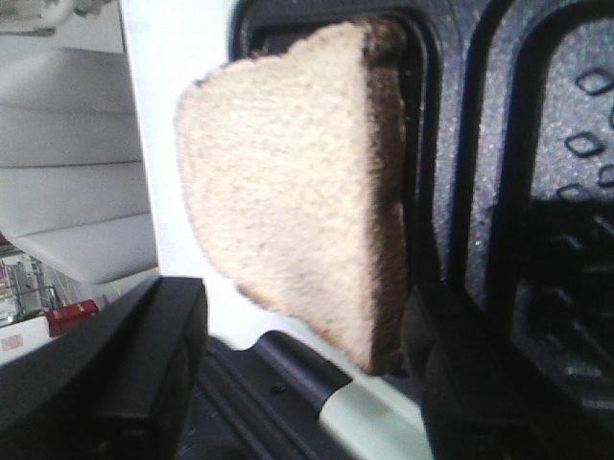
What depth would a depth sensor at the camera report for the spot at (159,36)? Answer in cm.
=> about 43.8 cm
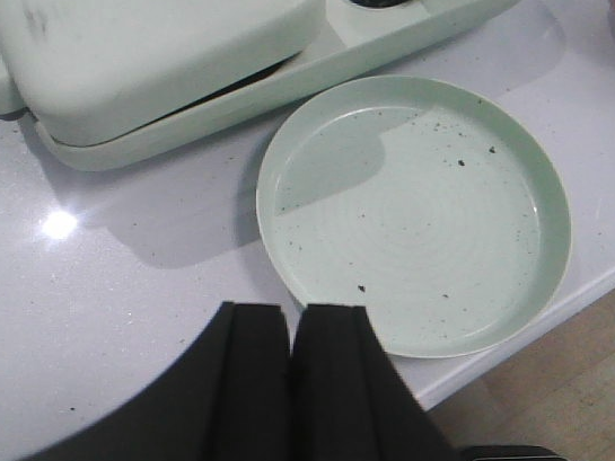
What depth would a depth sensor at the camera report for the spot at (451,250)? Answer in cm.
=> about 34.0 cm
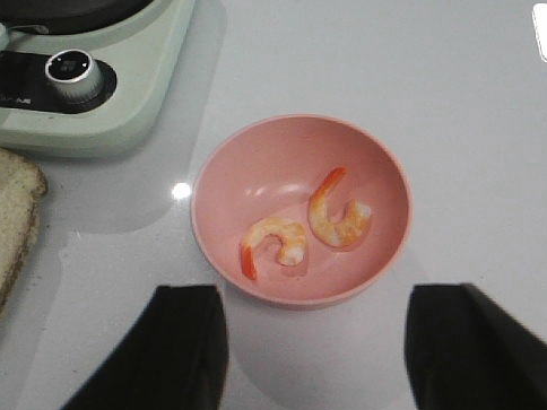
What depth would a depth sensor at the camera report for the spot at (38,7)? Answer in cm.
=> about 42.3 cm
